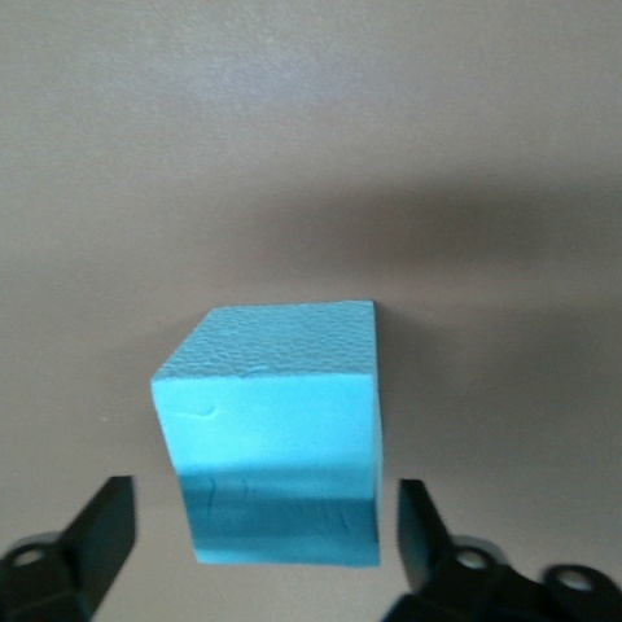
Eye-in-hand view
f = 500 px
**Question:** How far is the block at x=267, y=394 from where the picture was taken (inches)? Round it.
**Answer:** About 5 inches from the camera.

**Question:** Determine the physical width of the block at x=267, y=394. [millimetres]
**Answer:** Close to 61 millimetres.

